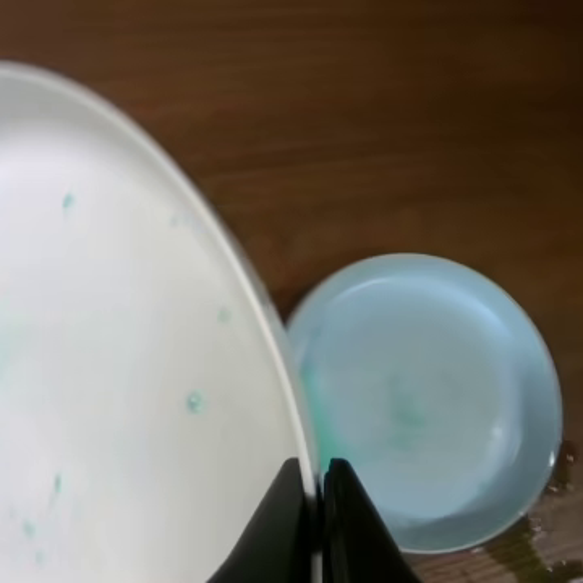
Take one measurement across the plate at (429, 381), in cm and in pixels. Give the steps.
Real size ≈ 18.4 cm
Edge pixels: (398, 255), (469, 546)
Size in the image = √((469 − 398)² + (546 − 255)²) = 300 px
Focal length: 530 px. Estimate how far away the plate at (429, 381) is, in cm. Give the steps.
Depth = focal length × real size / size in the image = 530 × 18.4 / 300 = 32.5 cm
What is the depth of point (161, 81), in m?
0.396
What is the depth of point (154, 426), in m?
0.106
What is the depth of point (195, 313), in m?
0.098
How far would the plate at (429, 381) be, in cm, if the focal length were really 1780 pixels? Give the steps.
Depth = focal length × real size / size in the image = 1780 × 18.4 / 300 = 109.2 cm
